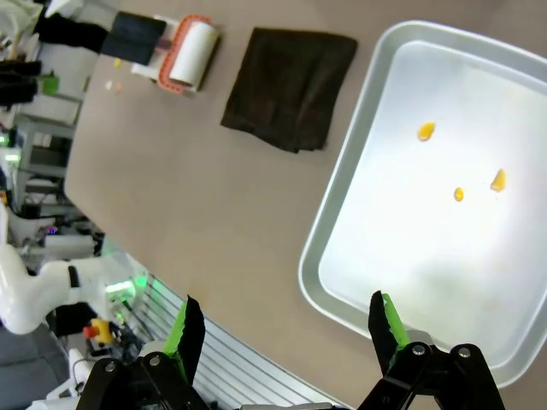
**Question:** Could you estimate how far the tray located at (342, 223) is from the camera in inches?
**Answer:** ~13.9 in.

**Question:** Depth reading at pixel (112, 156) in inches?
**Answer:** ~24.3 in.

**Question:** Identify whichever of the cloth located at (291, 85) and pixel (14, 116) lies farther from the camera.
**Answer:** Pixel (14, 116).

